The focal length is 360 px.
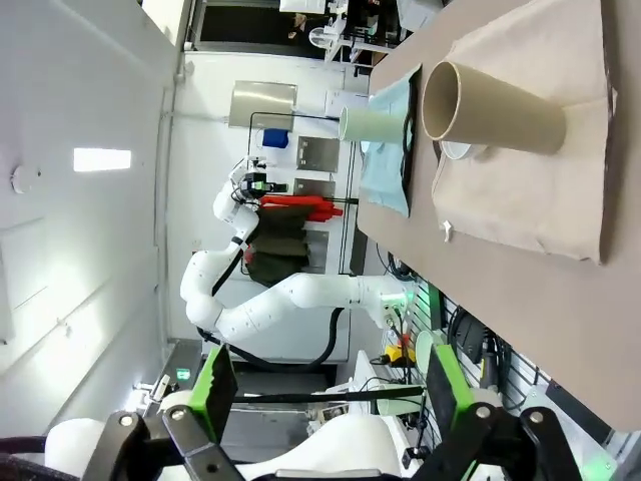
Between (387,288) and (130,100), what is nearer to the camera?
(387,288)

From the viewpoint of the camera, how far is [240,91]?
393.4 cm

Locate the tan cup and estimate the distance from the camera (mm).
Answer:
[495, 111], 322 mm

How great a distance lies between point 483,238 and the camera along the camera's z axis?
53.2 cm

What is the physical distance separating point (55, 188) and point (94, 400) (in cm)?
181.7

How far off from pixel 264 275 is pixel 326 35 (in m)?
2.940

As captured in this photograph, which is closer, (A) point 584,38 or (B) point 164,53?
(A) point 584,38

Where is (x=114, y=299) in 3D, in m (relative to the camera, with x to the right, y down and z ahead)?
(-1.917, 0.453, 2.902)

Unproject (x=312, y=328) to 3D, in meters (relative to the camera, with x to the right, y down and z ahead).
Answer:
(-0.167, 1.039, 4.706)

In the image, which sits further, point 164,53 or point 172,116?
point 172,116

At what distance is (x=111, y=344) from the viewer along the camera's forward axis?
9.423ft

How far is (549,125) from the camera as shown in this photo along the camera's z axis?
0.336 metres

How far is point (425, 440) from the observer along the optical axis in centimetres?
89.3

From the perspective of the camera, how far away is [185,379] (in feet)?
13.764

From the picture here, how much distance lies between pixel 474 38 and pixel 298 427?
370.0cm

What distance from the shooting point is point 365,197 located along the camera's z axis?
1.236m

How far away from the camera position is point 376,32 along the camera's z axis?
8.881 ft

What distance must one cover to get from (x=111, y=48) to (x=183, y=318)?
3611mm
